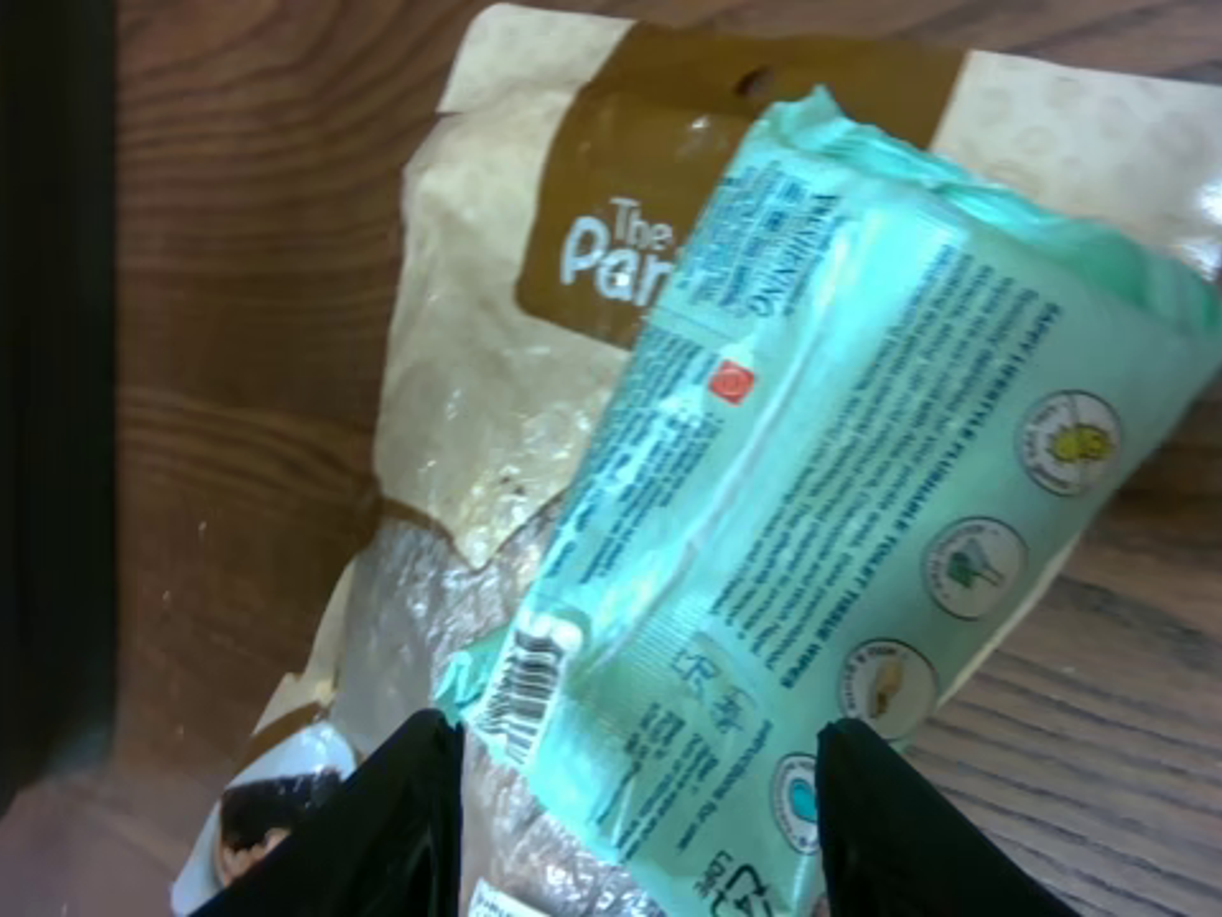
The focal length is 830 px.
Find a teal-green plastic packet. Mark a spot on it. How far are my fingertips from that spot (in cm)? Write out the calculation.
Where the fingertips would meet: pixel (663, 758), depth: about 9.5 cm
Teal-green plastic packet: pixel (922, 357), depth: about 10.7 cm
Forward = object depth - fingertip depth = 10.7 - 9.5 = 1.2 cm
Right of the fingertips: about 3.4 cm
Down from the fingertips: about -4.7 cm
Straight-line distance = sqrt(forward^2 + right^2 + down^2) = sqrt(1.2^2 + 3.4^2 + (-4.7)^2) = 5.9 cm
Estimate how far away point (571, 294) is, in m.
0.156
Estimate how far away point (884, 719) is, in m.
0.106
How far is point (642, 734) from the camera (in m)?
0.118
